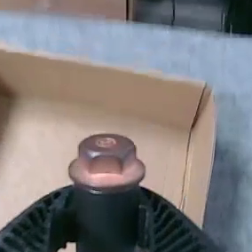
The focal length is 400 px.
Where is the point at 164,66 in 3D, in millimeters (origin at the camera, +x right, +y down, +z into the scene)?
(35, -54, 370)

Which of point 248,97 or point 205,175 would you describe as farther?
point 248,97

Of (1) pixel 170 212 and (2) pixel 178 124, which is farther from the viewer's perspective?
(2) pixel 178 124

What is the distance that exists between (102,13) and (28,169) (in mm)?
829

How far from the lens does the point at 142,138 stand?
0.343 m

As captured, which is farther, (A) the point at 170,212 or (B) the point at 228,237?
(B) the point at 228,237

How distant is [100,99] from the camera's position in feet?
1.135

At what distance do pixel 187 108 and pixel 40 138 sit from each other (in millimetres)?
127

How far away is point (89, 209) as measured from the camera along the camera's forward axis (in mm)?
111

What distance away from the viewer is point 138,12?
1.217 meters

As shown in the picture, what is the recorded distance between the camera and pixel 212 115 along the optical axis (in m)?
0.290

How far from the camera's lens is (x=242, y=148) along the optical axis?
1.099ft

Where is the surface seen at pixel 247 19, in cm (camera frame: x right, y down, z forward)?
(33.3, -29.2, 110.9)

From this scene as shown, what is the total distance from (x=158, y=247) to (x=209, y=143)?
0.614 feet

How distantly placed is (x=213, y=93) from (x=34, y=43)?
18.2 centimetres

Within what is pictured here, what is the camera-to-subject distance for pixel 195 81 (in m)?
0.301

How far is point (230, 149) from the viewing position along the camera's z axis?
1.100 ft

